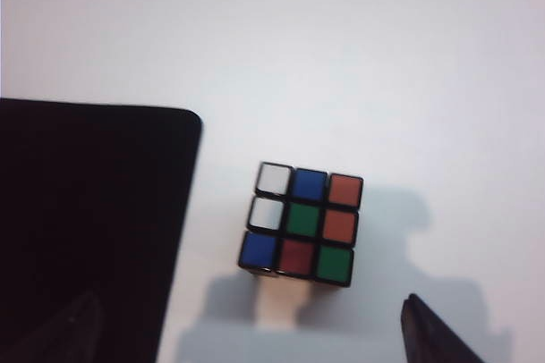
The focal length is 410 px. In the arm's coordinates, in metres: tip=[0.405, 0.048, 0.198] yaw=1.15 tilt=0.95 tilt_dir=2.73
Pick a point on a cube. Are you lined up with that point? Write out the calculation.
Cube: pixel (302, 224)
Going straight down, the gripper lands at: (283, 317)
Offset right in the picture ≈ 0.012 m
Offset up in the picture ≈ 0.042 m
Picture right, in the arm's axes = (cos(yaw), sin(yaw)) = (cos(1.15), sin(1.15)) = (0.408, 0.913)
Picture up, in the arm's axes = (-sin(yaw), cos(yaw)) = (-0.913, 0.408)
Move = offset right × picture right + offset up × picture up = 0.012 × (0.408, 0.913) + 0.042 × (-0.913, 0.408) = (-0.033, 0.028) m
Goal = tip + move = (0.405, 0.048) + (-0.033, 0.028) = (0.372, 0.076) m
Distance to move = √((-0.033)² + 0.028²) = 0.043 m
Lined up (within 0.02 m)? 0.043 ≥ 0.02, so no
